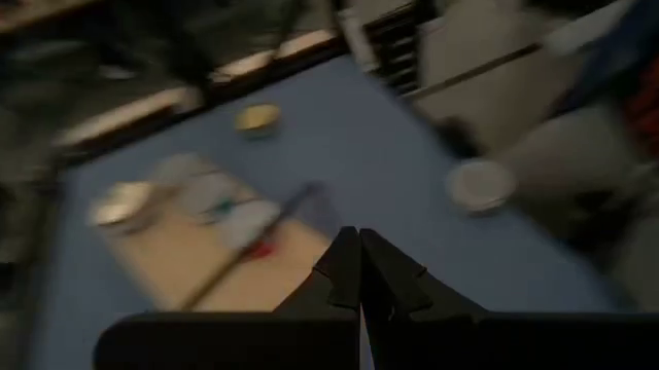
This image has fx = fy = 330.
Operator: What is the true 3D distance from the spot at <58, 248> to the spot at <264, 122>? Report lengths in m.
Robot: 0.452
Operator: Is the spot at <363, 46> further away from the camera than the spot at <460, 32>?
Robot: no
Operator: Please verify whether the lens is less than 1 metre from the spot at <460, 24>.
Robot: no
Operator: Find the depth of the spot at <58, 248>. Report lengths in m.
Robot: 0.616
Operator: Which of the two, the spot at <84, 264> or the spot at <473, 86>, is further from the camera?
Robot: spot at <473, 86>
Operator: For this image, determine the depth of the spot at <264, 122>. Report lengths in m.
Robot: 0.684
